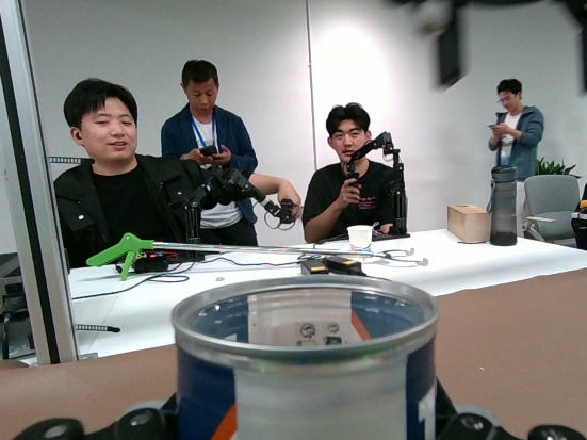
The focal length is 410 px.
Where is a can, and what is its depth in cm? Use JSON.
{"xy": [306, 374], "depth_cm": 9.2}
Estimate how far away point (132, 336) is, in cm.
67.1
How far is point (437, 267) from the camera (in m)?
1.011
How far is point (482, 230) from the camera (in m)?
1.311
